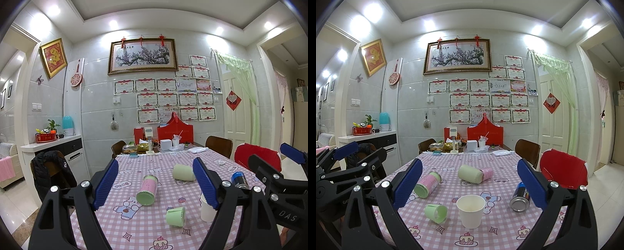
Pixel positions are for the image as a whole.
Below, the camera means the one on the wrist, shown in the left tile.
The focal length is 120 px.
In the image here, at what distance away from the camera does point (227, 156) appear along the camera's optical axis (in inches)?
33.78

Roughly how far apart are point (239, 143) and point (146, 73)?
2191 millimetres

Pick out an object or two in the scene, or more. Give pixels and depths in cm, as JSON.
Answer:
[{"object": "cup", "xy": [206, 211], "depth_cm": 23.6}]

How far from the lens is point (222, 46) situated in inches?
57.34

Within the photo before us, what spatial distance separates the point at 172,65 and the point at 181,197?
1531mm

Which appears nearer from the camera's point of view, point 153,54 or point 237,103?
point 153,54

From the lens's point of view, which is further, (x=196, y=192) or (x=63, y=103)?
(x=63, y=103)

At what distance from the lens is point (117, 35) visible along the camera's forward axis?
1369 mm

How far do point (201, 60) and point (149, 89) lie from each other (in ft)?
2.957

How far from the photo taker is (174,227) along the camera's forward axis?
0.796 feet

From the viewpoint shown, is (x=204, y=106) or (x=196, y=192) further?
(x=204, y=106)

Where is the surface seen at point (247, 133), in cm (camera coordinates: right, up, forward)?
(182.2, -8.6, 180.9)

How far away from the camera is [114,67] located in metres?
1.401

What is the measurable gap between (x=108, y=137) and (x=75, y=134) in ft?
1.682

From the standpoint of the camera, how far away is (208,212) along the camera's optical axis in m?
0.232

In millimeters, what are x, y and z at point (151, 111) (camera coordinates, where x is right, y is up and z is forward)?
(-45, 220, 1481)

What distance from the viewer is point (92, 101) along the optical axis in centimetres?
142.9

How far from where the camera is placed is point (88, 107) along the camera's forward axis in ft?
4.695
